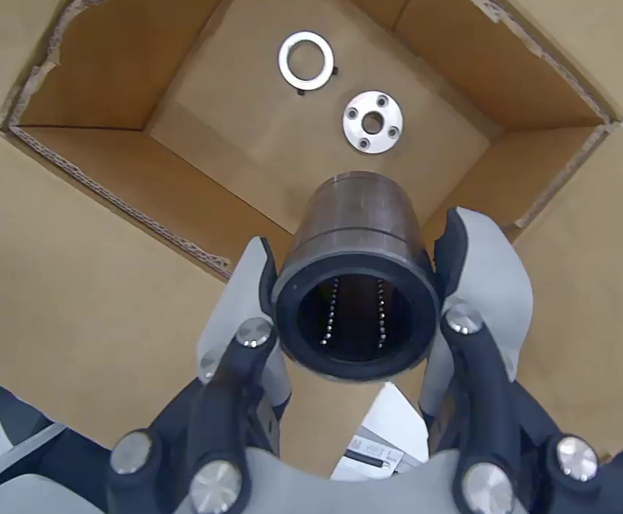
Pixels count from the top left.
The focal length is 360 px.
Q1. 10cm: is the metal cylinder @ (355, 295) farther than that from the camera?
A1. Yes

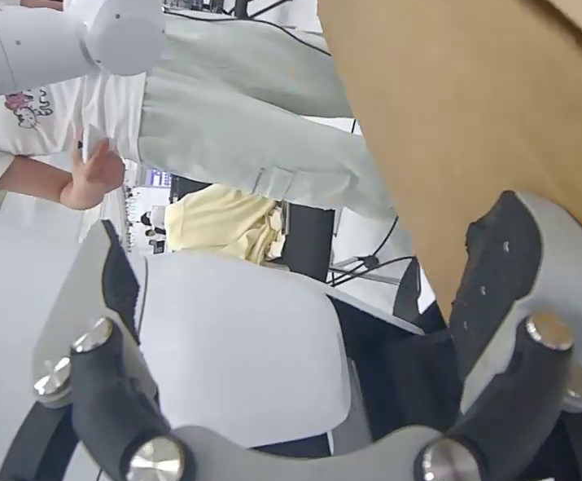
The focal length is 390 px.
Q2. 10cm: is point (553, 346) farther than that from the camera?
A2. No

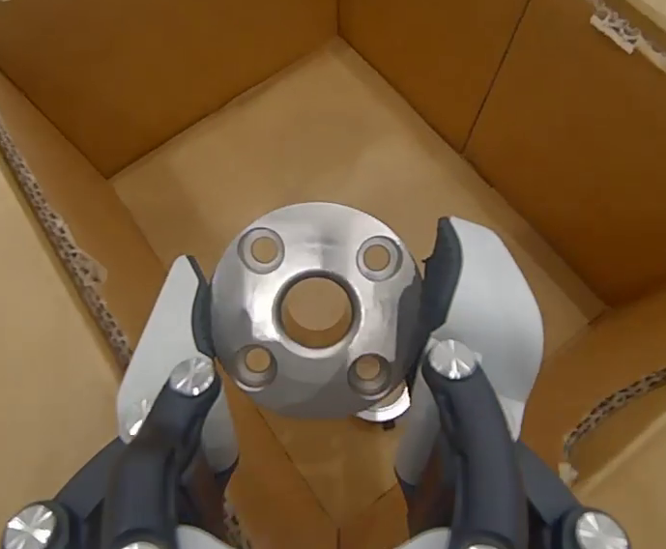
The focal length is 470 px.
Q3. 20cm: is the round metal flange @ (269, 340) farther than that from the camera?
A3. No

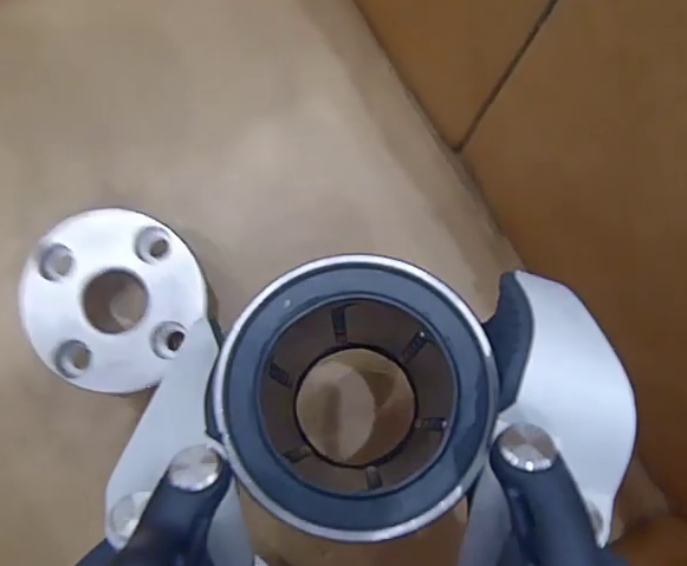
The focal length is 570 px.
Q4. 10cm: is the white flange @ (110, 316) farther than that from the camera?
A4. Yes

